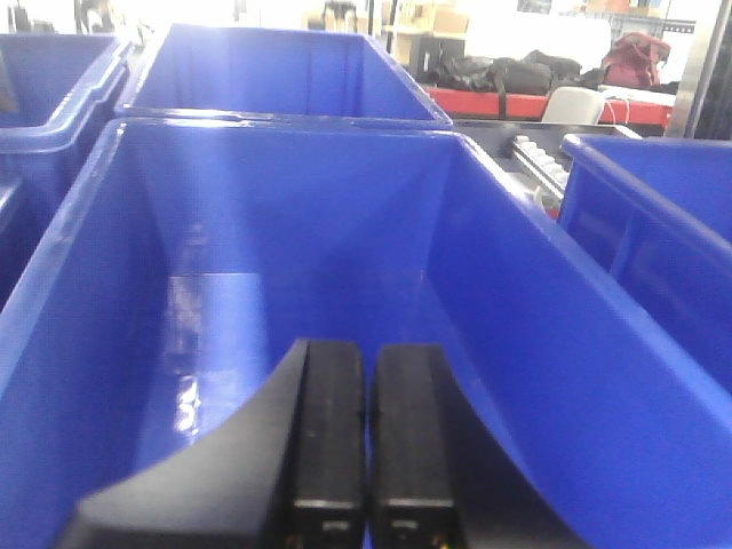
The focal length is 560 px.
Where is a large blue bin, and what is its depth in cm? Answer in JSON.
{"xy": [201, 71], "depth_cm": 93.2}
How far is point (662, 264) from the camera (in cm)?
47.1
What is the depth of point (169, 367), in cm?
48.5
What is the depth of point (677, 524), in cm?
29.2
